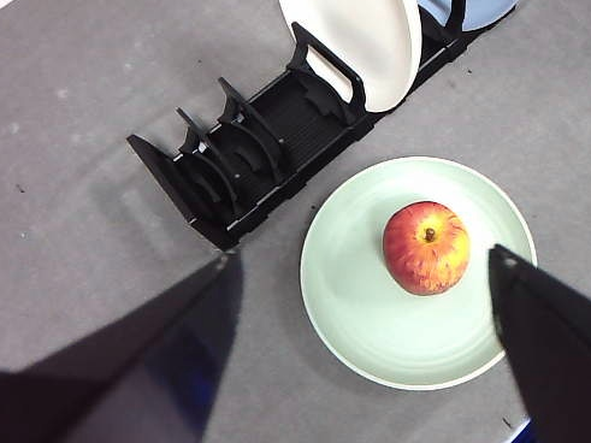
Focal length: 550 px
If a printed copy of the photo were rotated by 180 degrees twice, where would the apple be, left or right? Right
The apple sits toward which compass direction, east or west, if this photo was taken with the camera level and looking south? West
